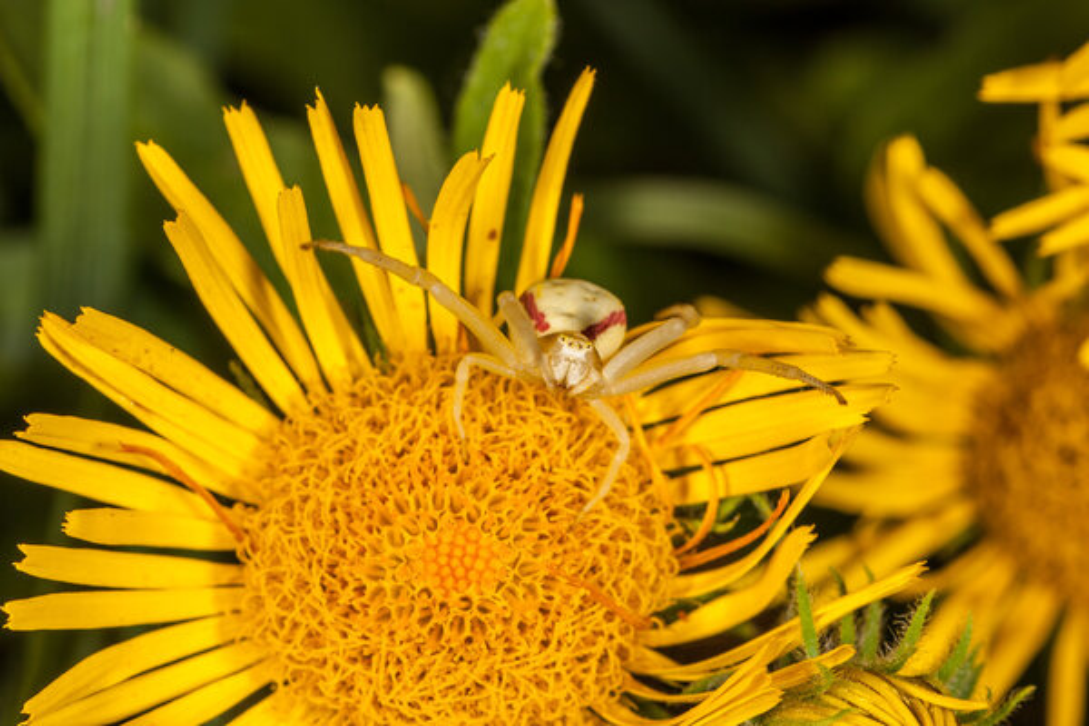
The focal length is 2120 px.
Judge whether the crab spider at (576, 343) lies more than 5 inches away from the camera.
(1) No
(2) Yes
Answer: (1)
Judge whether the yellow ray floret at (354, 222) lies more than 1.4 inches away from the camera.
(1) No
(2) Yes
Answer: (2)
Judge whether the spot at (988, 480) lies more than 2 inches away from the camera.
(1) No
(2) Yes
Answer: (2)
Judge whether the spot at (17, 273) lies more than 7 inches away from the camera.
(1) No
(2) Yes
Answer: (1)
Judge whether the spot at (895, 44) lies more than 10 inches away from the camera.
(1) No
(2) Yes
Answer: (1)
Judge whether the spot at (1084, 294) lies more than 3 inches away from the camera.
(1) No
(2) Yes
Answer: (2)
